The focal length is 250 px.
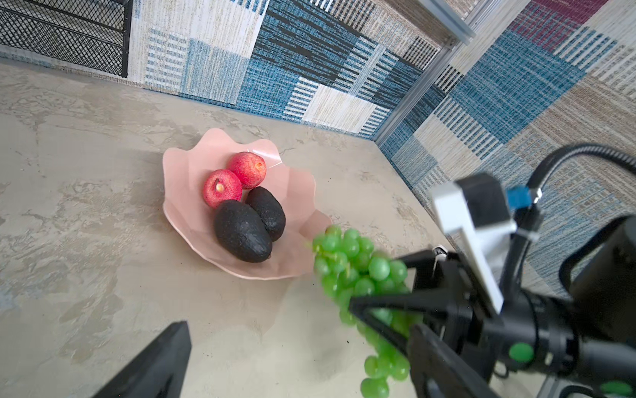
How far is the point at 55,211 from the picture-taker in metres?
0.263

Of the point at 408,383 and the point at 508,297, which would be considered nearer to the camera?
the point at 508,297

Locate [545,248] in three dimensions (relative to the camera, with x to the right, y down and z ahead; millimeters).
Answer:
(530, 108, 651)

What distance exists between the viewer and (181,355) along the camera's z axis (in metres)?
0.087

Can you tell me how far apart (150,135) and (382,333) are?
43.3 centimetres

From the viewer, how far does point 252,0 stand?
1.557 ft

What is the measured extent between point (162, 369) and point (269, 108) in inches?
26.01

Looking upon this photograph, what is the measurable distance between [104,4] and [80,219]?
0.326m

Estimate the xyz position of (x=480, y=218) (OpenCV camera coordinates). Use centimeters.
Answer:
(11.5, 1.2, 19.3)

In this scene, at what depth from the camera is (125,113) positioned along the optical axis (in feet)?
1.310

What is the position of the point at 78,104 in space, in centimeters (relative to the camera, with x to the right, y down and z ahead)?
(-37.4, -13.7, 36.1)

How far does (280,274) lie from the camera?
1.039 ft

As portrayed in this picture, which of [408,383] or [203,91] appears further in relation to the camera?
[203,91]

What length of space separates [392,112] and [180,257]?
82.6 cm

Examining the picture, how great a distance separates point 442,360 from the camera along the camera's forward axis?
78 mm

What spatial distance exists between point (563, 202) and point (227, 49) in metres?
0.810

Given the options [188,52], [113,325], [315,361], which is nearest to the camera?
[113,325]

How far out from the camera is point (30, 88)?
0.333 metres

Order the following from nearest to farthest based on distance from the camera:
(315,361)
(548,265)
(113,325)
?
1. (113,325)
2. (315,361)
3. (548,265)

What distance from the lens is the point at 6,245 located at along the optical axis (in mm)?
224

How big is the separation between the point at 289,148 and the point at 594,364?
0.530 metres

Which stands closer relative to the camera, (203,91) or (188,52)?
(188,52)

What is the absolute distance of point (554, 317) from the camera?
0.206m
